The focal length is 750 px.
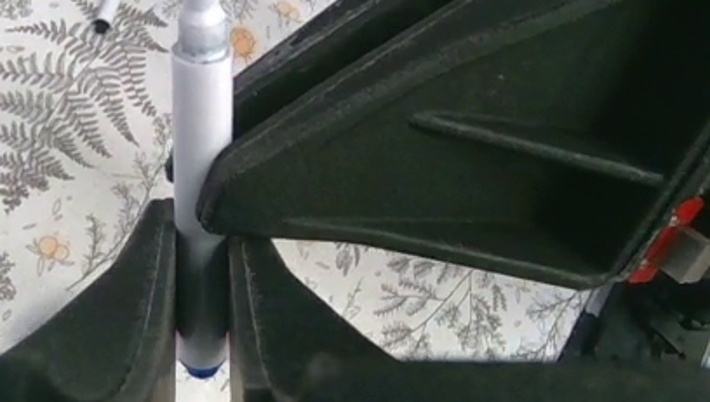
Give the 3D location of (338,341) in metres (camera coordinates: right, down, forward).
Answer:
(-0.002, 0.015, 0.083)

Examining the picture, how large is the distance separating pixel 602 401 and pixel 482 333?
1.500 feet

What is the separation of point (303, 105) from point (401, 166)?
1.9 cm

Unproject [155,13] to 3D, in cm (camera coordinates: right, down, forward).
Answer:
(-12.5, -11.8, 45.0)

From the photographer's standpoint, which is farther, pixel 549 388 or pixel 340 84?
pixel 340 84

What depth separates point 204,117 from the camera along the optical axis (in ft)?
0.379

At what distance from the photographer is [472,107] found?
0.123 meters

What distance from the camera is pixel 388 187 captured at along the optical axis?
0.126 m

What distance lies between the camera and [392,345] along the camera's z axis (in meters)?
0.452

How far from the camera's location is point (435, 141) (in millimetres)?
124

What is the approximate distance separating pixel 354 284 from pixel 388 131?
1.118ft

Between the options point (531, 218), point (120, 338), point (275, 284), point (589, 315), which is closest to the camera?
point (120, 338)

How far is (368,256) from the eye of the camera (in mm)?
464

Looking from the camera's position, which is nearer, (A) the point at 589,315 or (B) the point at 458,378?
(B) the point at 458,378

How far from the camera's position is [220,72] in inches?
4.42

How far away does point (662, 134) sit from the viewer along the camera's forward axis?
0.140 m

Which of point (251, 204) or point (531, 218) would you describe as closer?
point (251, 204)

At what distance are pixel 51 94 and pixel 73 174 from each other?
0.050 metres

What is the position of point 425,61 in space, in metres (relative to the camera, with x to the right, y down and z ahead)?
(0.010, -0.021, 0.115)

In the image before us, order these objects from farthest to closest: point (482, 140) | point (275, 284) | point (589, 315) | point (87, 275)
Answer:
point (589, 315), point (87, 275), point (482, 140), point (275, 284)

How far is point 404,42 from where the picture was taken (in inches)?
4.70

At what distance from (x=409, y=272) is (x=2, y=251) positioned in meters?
0.239

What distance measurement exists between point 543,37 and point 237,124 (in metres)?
0.051
